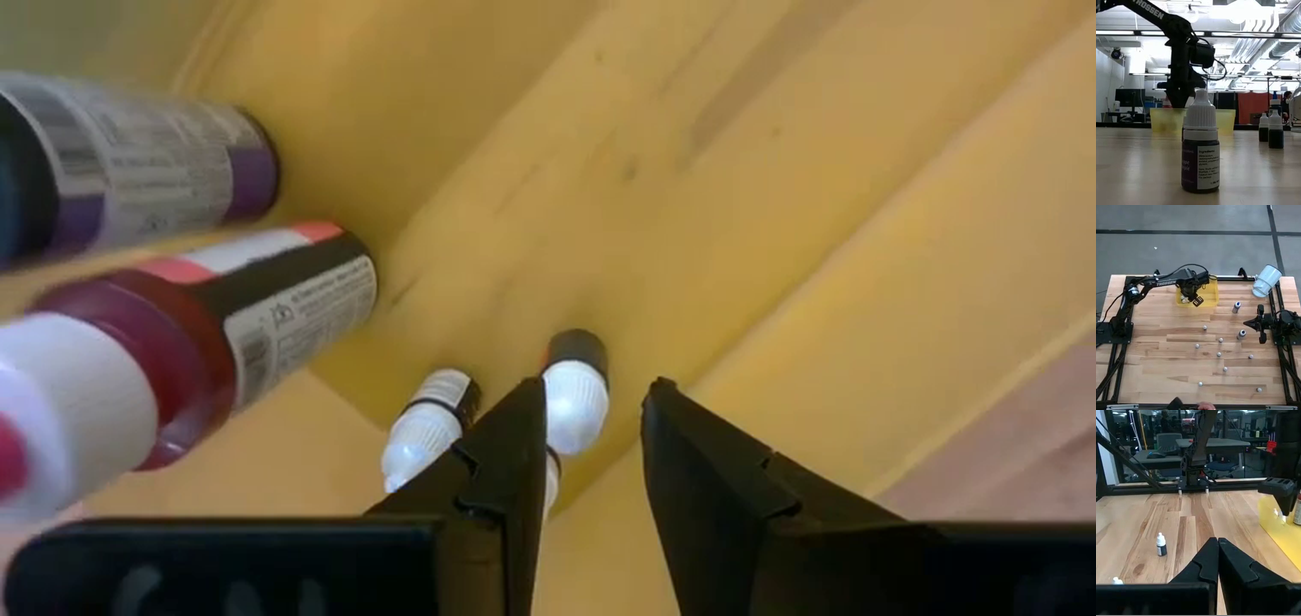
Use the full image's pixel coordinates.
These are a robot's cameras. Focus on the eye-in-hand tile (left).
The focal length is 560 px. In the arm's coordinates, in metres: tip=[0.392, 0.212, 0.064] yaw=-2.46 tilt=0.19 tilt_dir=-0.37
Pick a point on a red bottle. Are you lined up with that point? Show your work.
Red bottle: pixel (208, 334)
Spot straight below the gripper: (604, 366)
Error right in the picture ≈ -0.069 m
Error up in the picture ≈ 0.017 m
Picture right, in the arm's axes = (cos(yaw), sin(yaw)) = (cos(-2.46), sin(-2.46)) = (-0.777, -0.630)
Picture up, in the arm's axes = (-sin(yaw), cos(yaw)) = (0.630, -0.777)
Move = error right * picture right + error up * picture up = -0.069 * (-0.777, -0.630) + 0.017 * (0.630, -0.777) = (0.064, 0.030) m
New position = tip + move = (0.392, 0.212) + (0.064, 0.030) = (0.456, 0.242) m
Length of the move = sqrt(0.064^2 + 0.030^2) = 0.071 m
Lined up (within 0.02 m)? 0.071 >= 0.02, so no
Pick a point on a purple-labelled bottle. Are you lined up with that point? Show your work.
Purple-labelled bottle: pixel (130, 164)
Spot straight below the gripper: (604, 366)
Error right in the picture ≈ -0.093 m
Error up in the picture ≈ 0.047 m
Picture right, in the arm's axes = (cos(yaw), sin(yaw)) = (cos(-2.46), sin(-2.46)) = (-0.777, -0.630)
Picture up, in the arm's axes = (-sin(yaw), cos(yaw)) = (0.630, -0.777)
Move = error right * picture right + error up * picture up = -0.093 * (-0.777, -0.630) + 0.047 * (0.630, -0.777) = (0.102, 0.022) m
New position = tip + move = (0.392, 0.212) + (0.102, 0.022) = (0.494, 0.234) m
Length of the move = sqrt(0.102^2 + 0.022^2) = 0.104 m
Lined up (within 0.02 m)? 0.104 >= 0.02, so no
